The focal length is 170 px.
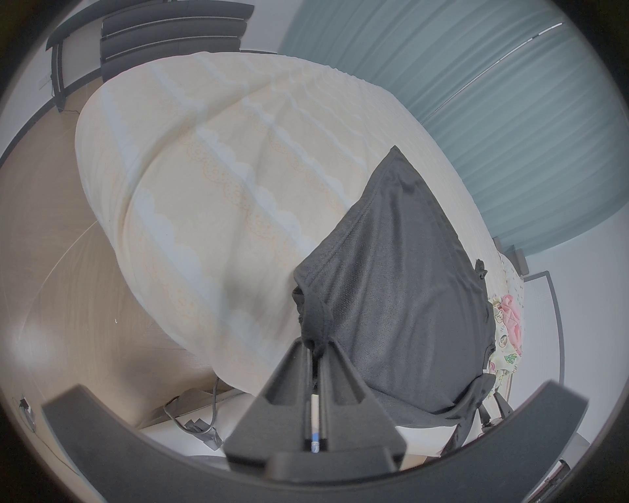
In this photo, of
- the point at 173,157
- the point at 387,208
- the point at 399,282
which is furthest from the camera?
the point at 387,208

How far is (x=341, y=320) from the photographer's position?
125 millimetres

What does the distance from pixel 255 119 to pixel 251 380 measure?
0.25 meters

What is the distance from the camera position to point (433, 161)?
0.51 meters

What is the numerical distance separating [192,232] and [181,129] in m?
0.10

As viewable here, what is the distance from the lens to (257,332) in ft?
0.33

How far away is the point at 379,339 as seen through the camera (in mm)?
137

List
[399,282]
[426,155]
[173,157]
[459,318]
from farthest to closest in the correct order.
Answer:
[426,155], [459,318], [399,282], [173,157]

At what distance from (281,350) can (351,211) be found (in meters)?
0.14

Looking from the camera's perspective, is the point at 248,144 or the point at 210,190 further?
the point at 248,144

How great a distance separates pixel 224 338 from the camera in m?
0.10

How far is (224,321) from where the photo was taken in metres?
0.10

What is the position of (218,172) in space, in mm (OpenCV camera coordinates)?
(-76, -63, 118)

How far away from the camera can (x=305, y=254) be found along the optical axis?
0.13 meters

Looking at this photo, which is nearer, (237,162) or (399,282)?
(237,162)

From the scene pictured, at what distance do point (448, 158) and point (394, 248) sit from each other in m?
1.60

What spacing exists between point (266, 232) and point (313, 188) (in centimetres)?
7.1

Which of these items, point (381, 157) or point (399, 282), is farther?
point (381, 157)

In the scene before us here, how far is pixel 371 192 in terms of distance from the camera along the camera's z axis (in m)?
0.20

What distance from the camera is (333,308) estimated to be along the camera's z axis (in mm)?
125

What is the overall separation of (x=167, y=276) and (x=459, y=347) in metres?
0.38

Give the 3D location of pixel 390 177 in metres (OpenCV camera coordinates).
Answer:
(0.119, -0.113, 0.237)

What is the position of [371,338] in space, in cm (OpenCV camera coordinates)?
(5.0, 7.5, 13.3)
